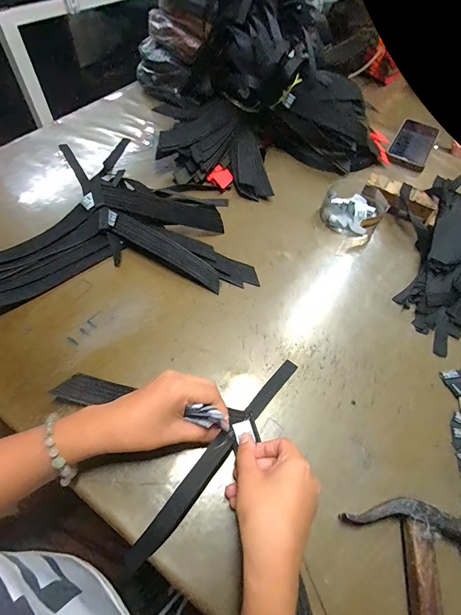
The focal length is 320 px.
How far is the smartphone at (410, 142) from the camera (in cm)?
67.0
